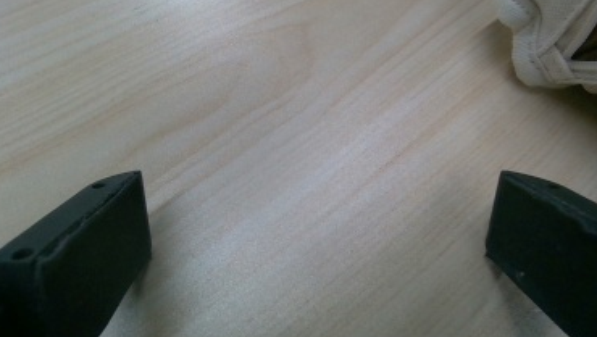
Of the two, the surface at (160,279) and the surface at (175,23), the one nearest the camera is the surface at (160,279).
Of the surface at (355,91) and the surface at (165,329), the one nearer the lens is the surface at (165,329).
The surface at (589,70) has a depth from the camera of 11.4 cm.
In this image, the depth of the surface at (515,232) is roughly 8.0 cm.
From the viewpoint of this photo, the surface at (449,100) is 13.1 cm away.
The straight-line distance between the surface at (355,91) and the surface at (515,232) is 7.2 cm.
